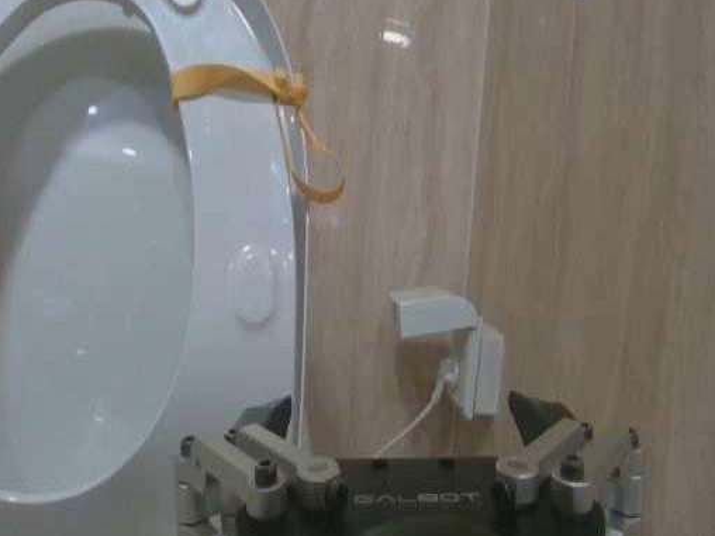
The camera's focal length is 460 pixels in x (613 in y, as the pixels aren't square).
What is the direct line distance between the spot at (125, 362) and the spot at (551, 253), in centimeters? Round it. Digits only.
49
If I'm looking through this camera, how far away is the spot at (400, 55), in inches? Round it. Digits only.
29
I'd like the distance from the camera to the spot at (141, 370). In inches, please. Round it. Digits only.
16
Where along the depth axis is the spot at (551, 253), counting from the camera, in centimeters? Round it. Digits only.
58
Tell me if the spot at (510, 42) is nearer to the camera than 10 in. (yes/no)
No
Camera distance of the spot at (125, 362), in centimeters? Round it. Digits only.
40
